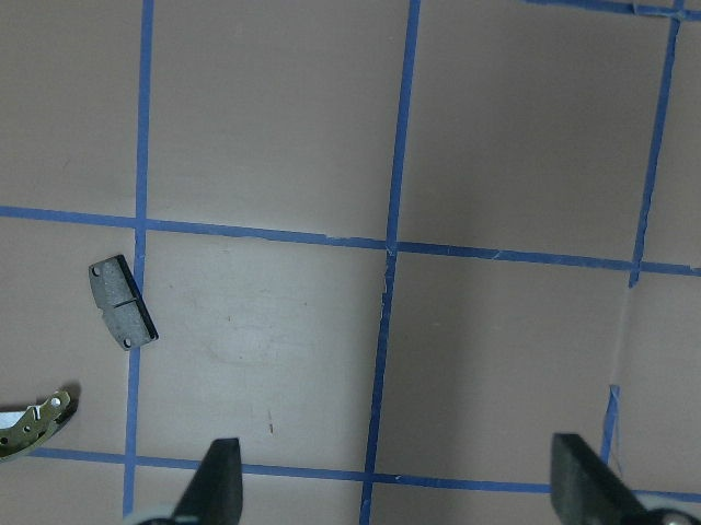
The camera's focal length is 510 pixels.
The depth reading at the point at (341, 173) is 48 cm.
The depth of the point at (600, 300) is 50 cm.
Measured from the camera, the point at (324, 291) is 49 cm away.
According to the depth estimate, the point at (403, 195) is 48 cm from the camera.
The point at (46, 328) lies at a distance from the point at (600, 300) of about 54 cm.
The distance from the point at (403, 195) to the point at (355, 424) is 23 cm.
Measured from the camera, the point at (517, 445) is 52 cm away.
